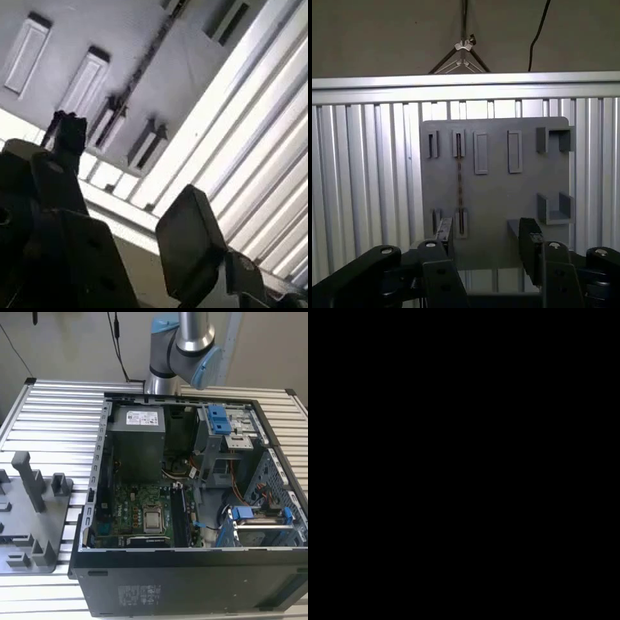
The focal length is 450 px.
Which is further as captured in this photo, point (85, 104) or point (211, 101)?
point (211, 101)

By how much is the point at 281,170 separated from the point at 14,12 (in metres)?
0.245

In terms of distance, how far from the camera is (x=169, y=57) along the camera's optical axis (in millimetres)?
333

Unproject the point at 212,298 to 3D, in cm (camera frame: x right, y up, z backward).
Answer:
(1.4, -3.6, -11.0)

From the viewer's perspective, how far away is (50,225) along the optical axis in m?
0.090

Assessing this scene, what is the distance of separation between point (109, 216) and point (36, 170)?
295mm

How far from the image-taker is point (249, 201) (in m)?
0.400

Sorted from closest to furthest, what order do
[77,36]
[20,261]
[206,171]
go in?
[20,261] → [77,36] → [206,171]

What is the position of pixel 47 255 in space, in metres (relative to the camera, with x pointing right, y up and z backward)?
(-0.021, -0.020, -0.087)

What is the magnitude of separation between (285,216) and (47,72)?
0.239 meters

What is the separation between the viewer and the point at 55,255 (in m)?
0.084

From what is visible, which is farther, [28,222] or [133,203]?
[133,203]

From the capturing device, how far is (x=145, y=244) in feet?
1.346

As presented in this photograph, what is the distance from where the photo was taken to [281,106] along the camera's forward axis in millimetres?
366

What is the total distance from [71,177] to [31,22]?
222 millimetres

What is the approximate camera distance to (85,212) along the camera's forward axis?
104mm

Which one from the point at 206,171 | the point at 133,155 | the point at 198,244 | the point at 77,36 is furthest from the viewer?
the point at 206,171

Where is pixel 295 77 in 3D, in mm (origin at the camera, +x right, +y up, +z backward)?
(105, 57, -354)

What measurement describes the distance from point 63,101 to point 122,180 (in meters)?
0.088

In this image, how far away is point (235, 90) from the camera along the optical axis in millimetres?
357

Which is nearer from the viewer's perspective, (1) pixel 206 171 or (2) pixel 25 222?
(2) pixel 25 222

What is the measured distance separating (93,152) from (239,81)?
125 mm

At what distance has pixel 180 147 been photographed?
0.374 meters
